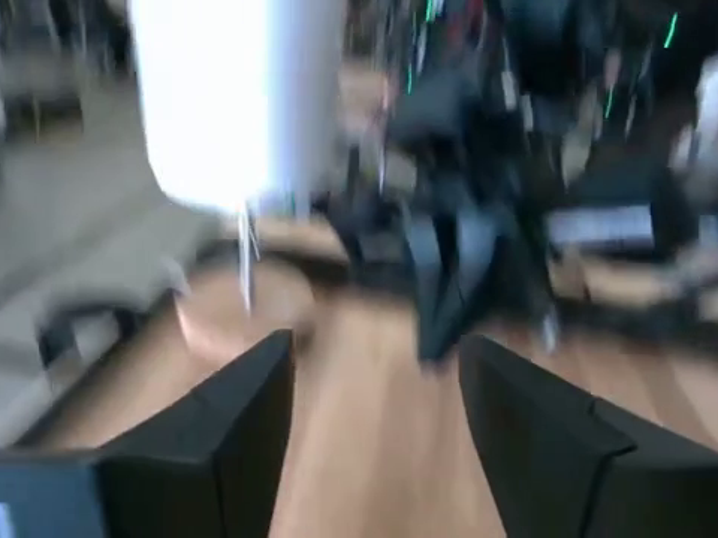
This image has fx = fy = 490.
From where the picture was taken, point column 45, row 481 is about 3.3 cm away.
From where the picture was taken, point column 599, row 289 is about 62.3 cm away.
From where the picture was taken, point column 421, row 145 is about 24.7 cm away.
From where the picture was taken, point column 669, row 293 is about 55.5 cm away.
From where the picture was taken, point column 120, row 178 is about 300.1 cm away.
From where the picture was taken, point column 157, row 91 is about 34.5 cm away.
